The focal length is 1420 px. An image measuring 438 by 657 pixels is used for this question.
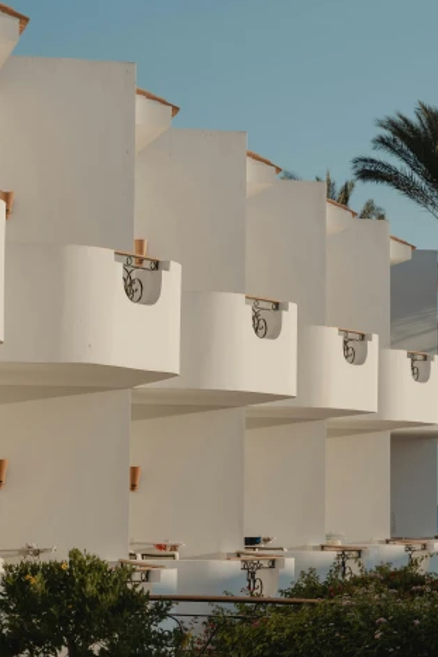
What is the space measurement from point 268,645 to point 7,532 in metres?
7.35

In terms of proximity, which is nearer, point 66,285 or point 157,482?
point 66,285

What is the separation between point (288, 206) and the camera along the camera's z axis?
26790 mm

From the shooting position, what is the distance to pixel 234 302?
69.2 ft

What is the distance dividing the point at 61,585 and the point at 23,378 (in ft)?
35.3

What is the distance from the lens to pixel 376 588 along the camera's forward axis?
52.9 feet

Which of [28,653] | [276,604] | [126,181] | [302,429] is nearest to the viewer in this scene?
[28,653]

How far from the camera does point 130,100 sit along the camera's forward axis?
804 inches

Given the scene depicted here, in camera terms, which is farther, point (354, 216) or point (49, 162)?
point (354, 216)

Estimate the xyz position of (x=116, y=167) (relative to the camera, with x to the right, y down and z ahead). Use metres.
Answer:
(-1.47, -2.31, 20.33)

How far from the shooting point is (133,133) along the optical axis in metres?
20.3

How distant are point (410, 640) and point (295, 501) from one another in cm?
1505

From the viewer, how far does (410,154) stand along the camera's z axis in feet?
109

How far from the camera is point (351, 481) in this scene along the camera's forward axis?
99.0ft

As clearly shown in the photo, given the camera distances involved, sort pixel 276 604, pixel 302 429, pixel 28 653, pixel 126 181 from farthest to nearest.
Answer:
pixel 302 429 > pixel 126 181 > pixel 276 604 > pixel 28 653

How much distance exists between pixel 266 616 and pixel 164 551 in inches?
287

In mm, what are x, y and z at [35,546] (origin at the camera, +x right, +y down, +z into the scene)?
(-2549, 3030, 19952)

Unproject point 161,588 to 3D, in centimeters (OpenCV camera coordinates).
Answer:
(-77, 346, 1903)

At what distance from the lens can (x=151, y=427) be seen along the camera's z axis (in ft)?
78.5

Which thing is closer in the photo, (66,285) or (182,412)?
(66,285)

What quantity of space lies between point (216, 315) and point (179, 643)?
40.3 ft

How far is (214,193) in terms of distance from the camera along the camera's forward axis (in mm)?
23723

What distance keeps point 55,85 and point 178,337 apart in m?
4.33
